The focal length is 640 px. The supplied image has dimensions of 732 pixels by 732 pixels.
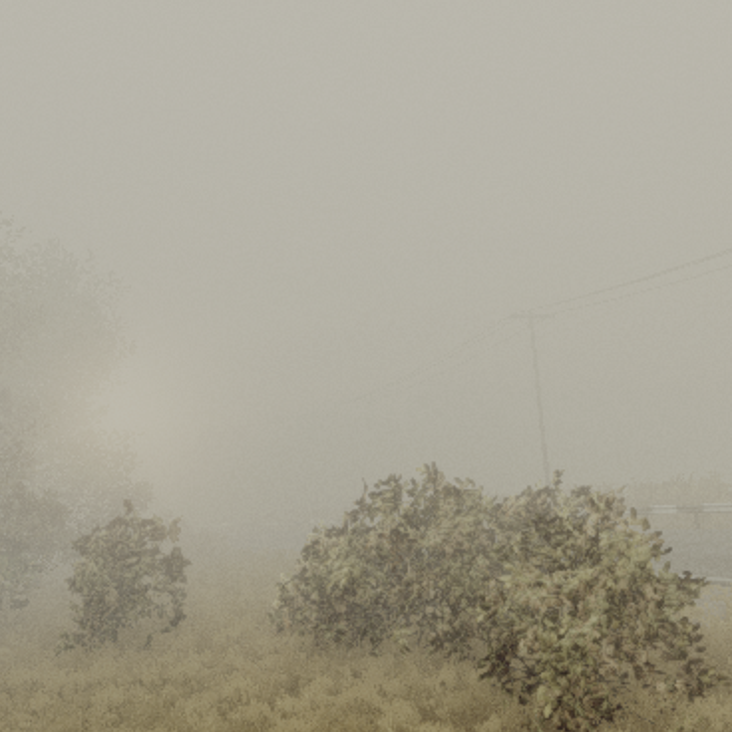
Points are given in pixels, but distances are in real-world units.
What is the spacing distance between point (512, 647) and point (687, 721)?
76.9 inches

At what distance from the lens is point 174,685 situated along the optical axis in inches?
443

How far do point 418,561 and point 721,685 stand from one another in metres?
5.07

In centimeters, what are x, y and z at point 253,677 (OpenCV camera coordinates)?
(-200, 560, 1055)

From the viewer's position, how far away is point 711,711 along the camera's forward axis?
7.20m

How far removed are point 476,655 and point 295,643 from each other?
12.9 feet

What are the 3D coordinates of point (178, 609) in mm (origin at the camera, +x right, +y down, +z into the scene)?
(-5280, 6893, 16562)

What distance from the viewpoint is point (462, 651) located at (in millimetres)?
10484

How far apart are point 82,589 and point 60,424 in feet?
85.2

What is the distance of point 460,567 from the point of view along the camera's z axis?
10558 mm

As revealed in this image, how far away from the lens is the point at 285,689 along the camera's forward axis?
35.4ft

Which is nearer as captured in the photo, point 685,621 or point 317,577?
point 685,621

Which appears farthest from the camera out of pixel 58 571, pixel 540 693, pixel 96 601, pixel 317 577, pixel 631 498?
pixel 58 571

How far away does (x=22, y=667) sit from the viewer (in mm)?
13724

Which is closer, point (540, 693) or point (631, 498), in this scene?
point (540, 693)

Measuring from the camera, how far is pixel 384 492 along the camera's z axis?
1212cm

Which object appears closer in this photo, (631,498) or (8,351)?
(8,351)

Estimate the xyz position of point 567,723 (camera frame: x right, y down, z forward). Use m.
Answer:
(2.33, 4.20, 7.26)

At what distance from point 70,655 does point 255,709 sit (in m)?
7.83

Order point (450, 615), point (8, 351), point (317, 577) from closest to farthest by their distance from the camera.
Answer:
point (450, 615)
point (317, 577)
point (8, 351)

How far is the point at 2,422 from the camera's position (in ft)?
91.4

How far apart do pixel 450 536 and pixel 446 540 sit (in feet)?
1.30

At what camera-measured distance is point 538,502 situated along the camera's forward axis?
41.9 ft
